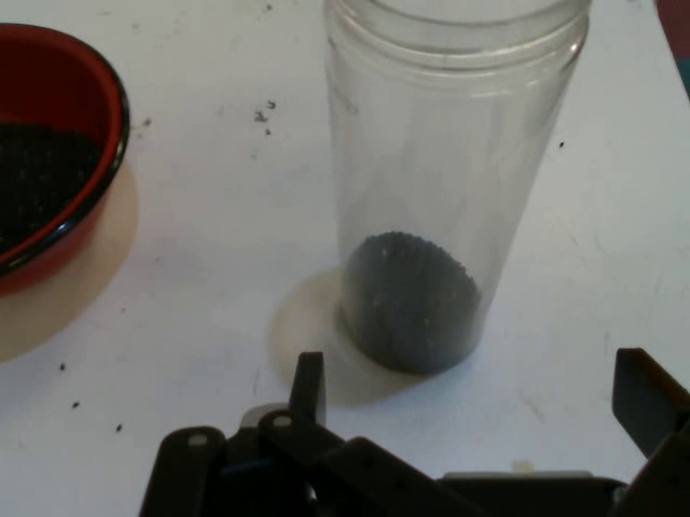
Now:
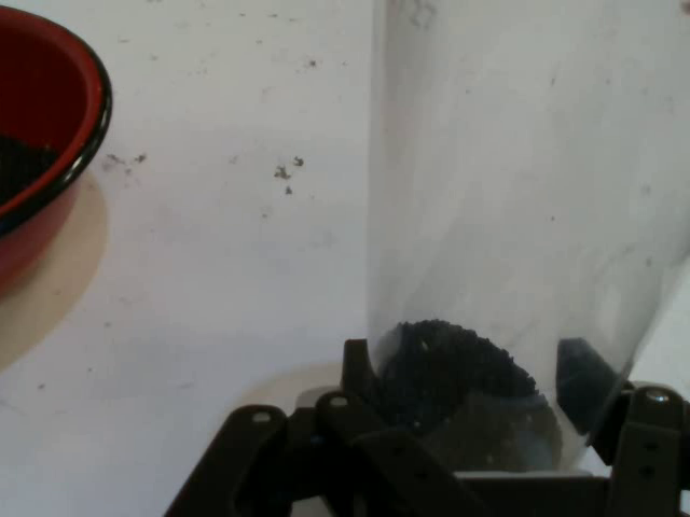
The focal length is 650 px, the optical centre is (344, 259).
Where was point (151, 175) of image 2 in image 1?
[159, 136]
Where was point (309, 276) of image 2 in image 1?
[295, 200]
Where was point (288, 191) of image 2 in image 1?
[267, 132]
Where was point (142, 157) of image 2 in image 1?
[148, 121]
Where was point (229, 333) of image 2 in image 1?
[244, 253]
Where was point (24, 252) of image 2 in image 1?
[91, 221]
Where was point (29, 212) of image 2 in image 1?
[96, 198]
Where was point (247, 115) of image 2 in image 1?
[223, 69]
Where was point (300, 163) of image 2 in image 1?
[273, 105]
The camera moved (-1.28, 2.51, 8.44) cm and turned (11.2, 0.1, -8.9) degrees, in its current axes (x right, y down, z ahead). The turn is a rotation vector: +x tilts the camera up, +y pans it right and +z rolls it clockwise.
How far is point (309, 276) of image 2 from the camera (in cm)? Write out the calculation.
Same point in image 1: (295, 200)
Lens distortion: small
Without the rotation = (295, 200) rotated by (-11.2, -0.1, 8.9) degrees = (294, 320)
Parallax in y = 320 - 276 = 44 px
Pixels from centre = 320 - 259 = 61 px
Depth = (focal length * move down - pixels from centre * move ahead) / parallax = (650 * 2.51 - 61 * 8.44) / 44 = (1631.5 - 514.84) / 44 = 1116.66 / 44 = 25.4 cm
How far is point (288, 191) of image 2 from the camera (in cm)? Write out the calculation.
Same point in image 1: (267, 132)
Lens distortion: small
Without the rotation = (267, 132) rotated by (-11.2, -0.1, 8.9) degrees = (278, 250)
Parallax in y = 250 - 191 = 59 px
Pixels from centre = 250 - 259 = -9 px
Depth = (focal length * move down - pixels from centre * move ahead) / parallax = (650 * 2.51 - (-9) * 8.44) / 59 = (1631.5 - (-75.96)) / 59 = 1707.46 / 59 = 28.9 cm
